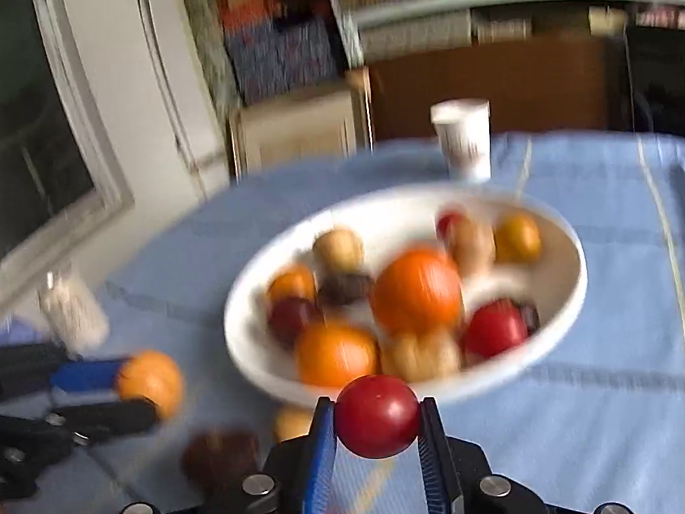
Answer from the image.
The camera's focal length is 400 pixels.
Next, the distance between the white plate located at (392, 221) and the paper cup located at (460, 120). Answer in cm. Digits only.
16.8

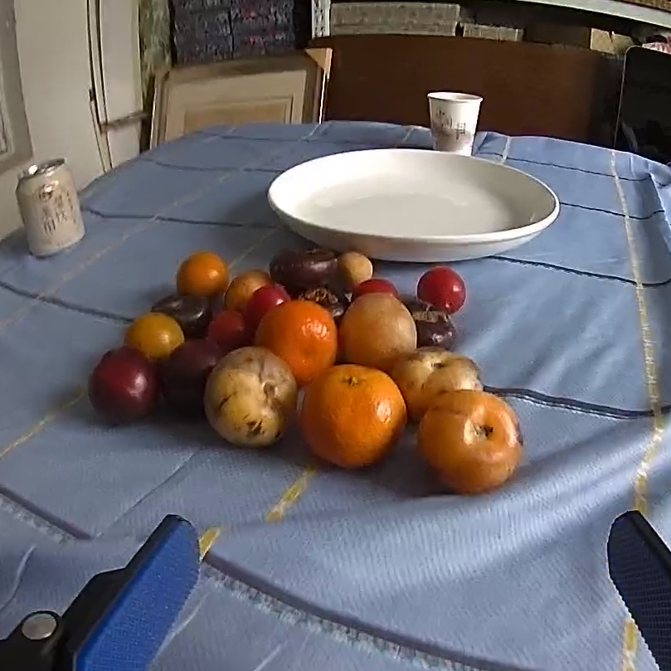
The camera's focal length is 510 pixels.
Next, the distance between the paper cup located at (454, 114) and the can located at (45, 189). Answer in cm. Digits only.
50.0

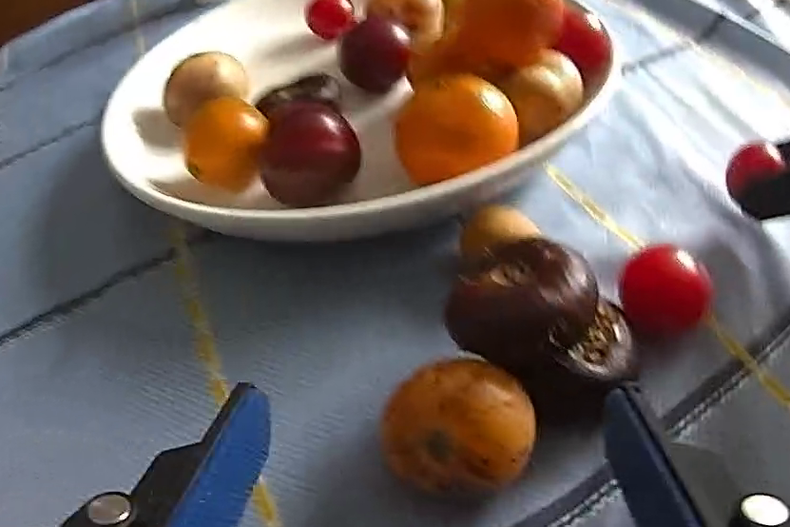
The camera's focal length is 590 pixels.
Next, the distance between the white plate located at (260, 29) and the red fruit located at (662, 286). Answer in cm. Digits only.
29.3

